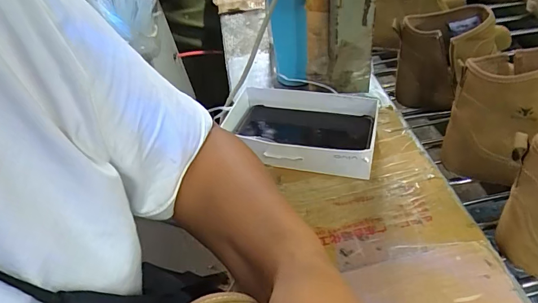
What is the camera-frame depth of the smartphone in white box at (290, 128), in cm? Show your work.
Edges: (223, 121), (375, 142)
Physical span across the view ≈ 19.8 cm
Apparent span = √((375 − 223)² + (142 − 121)²) = 153 px
Focal length ≈ 380 px
Depth = focal length × physical span ÷ apparent span = 380 × 19.8 ÷ 153 = 49.2 cm
